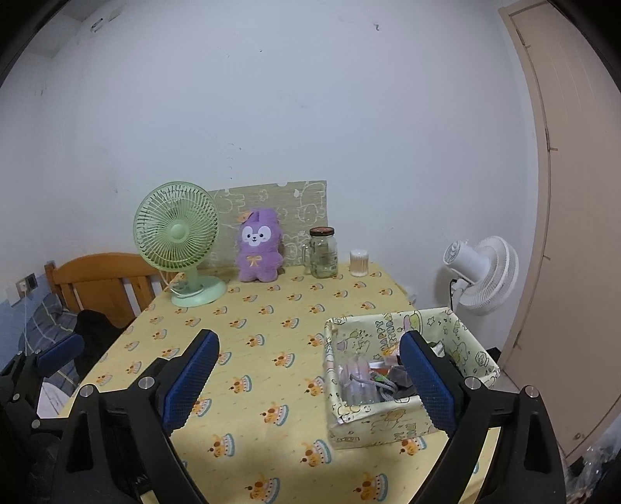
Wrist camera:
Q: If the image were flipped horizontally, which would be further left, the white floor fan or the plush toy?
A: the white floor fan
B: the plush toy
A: A
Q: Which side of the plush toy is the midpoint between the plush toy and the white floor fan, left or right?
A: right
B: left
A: A
